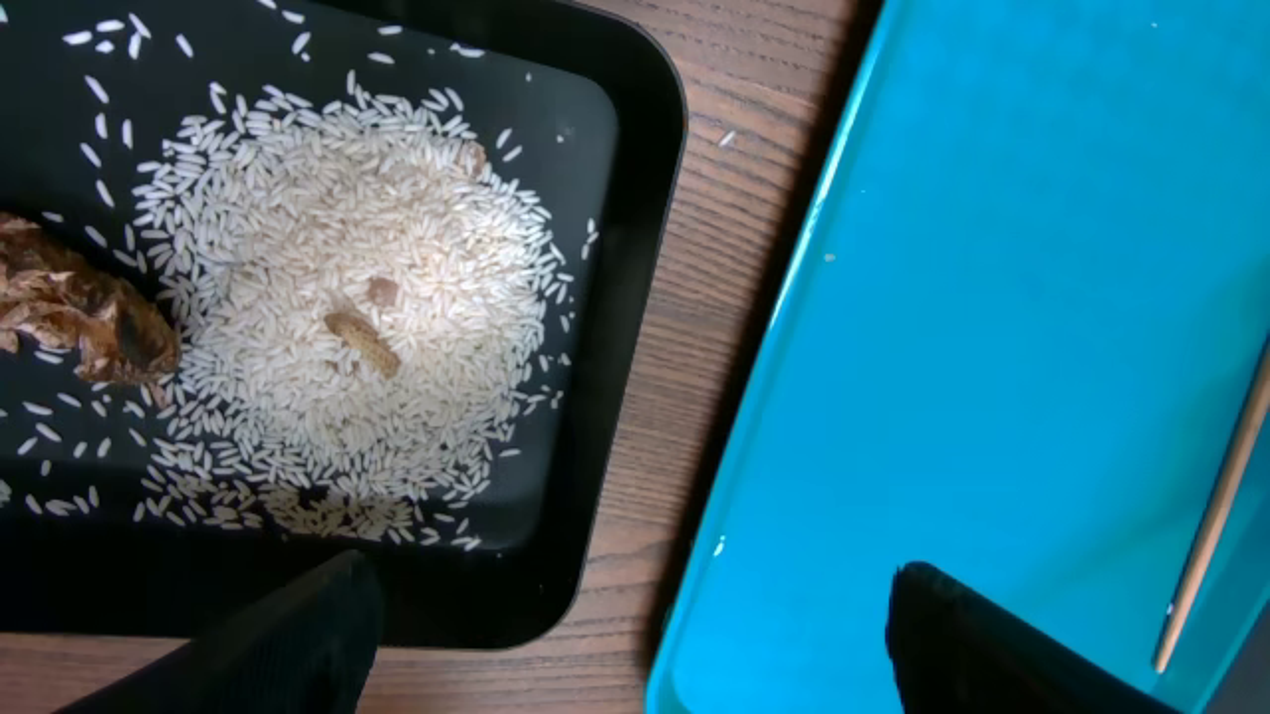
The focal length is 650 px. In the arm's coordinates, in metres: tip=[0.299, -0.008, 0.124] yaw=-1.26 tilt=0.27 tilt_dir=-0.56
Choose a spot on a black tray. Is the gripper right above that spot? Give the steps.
Black tray: at (108, 576)
Where the gripper would land: (553, 352)
Error right in the picture ≈ -0.138 m
Error up in the picture ≈ -0.062 m
Picture right, in the arm's axes = (cos(yaw), sin(yaw)) = (cos(-1.26), sin(-1.26)) = (0.306, -0.952)
Picture up, in the arm's axes = (-sin(yaw), cos(yaw)) = (0.952, 0.306)
Move = error right · picture right + error up · picture up = -0.138 · (0.306, -0.952) + (-0.062) · (0.952, 0.306) = (-0.101, 0.112) m
Goal = tip + move = (0.299, -0.008) + (-0.101, 0.112) = (0.198, 0.104) m
Distance to move = √((-0.101)² + 0.112²) = 0.151 m
Lined up (within 0.02 m)? 0.151 ≥ 0.02, so no
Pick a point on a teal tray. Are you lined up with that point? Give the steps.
Teal tray: at (1020, 318)
Where the gripper would land: (553, 352)
Error right in the picture ≈ 0.187 m
Error up in the picture ≈ 0.004 m
Picture right, in the arm's axes = (cos(yaw), sin(yaw)) = (cos(-1.26), sin(-1.26)) = (0.306, -0.952)
Picture up, in the arm's axes = (-sin(yaw), cos(yaw)) = (0.952, 0.306)
Move = error right · picture right + error up · picture up = 0.187 · (0.306, -0.952) + 0.004 · (0.952, 0.306) = (0.061, -0.177) m
Goal = tip + move = (0.299, -0.008) + (0.061, -0.177) = (0.360, -0.185) m
Distance to move = √(0.061² + (-0.177)²) = 0.187 m
Lined up (within 0.02 m)? 0.187 ≥ 0.02, so no
